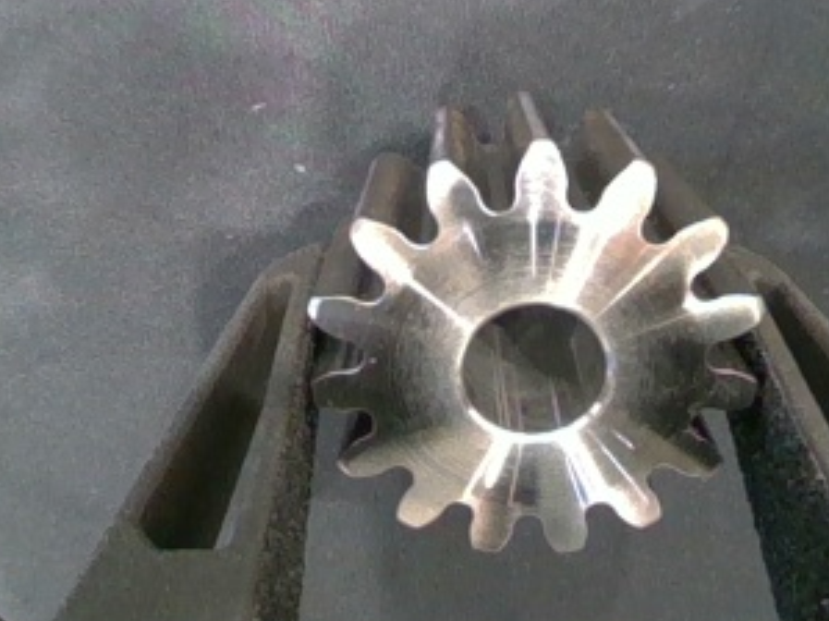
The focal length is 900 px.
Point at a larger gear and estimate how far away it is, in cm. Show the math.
Pixel: (539, 284)
Edges: (358, 254), (706, 439)
Size in pixels = sqrt((706 - 358)**2 + (439 - 254)**2) = 394 px
Physical size ~ 4.4 cm
Depth = focal length * physical size / size in pixels = 900 * 4.4 / 394 = 10.1 cm
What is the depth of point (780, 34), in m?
0.125
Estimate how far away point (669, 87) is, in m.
0.130
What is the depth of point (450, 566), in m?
0.172
